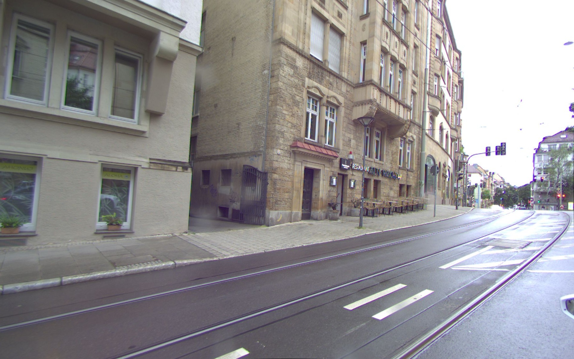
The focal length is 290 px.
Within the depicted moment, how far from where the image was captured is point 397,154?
2145 cm

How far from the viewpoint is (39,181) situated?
6.78m

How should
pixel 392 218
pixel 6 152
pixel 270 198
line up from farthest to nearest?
1. pixel 392 218
2. pixel 270 198
3. pixel 6 152

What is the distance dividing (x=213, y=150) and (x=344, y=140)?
6.68 metres

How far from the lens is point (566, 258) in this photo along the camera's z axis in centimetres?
649

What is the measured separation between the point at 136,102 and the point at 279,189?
18.8ft

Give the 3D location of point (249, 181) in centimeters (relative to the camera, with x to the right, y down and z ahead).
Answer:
(-167, 0, 1242)

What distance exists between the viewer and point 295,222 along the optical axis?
11486 mm

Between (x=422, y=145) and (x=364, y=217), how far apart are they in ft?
44.1

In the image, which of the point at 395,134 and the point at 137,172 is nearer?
the point at 137,172

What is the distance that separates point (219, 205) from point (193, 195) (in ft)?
8.46

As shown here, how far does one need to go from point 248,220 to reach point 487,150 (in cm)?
3060

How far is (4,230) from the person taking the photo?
6455 millimetres

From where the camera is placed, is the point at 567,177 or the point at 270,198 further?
the point at 567,177

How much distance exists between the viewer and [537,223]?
42.1 ft

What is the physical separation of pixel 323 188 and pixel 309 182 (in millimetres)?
717

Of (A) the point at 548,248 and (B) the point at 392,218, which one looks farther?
(B) the point at 392,218

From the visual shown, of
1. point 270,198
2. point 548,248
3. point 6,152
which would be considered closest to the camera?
point 6,152

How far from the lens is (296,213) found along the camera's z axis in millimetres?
12333

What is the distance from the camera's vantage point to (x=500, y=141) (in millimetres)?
31012

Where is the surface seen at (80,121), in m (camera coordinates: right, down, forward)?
(-5.17, -1.43, 7.29)

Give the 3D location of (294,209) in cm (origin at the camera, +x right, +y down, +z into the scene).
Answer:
(23, 110, 1221)

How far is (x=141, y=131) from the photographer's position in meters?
8.19
